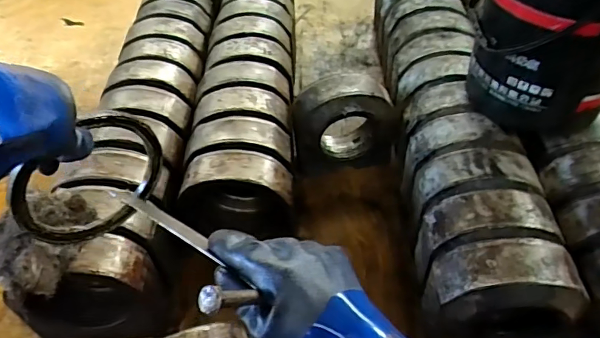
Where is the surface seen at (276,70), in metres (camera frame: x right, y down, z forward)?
(-0.059, -0.243, 1.152)

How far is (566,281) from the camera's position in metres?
0.70

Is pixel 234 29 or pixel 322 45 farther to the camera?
pixel 322 45

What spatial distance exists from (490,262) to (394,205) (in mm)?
385

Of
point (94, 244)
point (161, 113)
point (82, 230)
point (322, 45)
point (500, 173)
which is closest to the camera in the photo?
point (82, 230)

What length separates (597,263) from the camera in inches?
30.14

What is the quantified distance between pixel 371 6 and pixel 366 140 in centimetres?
84.0

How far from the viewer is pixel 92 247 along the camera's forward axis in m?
0.76

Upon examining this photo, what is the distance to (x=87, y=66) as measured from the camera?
5.364ft

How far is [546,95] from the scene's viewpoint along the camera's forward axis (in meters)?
0.82

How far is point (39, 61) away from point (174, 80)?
32.15 inches

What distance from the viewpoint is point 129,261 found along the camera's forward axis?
31.31 inches

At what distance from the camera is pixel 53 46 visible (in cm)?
166.1

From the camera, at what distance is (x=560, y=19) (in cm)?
71.8

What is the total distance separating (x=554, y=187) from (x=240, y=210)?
0.62 meters

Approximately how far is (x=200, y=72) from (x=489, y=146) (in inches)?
28.67

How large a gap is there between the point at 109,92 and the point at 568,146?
3.338ft

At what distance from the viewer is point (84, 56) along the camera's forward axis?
1658mm

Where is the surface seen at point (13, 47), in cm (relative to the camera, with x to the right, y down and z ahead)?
(-101.2, -42.8, 164.3)

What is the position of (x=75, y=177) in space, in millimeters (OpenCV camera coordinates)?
(-431, 17, 891)

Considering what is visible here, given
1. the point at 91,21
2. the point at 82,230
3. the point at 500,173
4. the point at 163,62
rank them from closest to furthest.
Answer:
the point at 82,230 → the point at 500,173 → the point at 163,62 → the point at 91,21

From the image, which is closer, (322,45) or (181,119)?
(181,119)

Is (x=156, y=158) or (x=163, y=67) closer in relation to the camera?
(x=156, y=158)
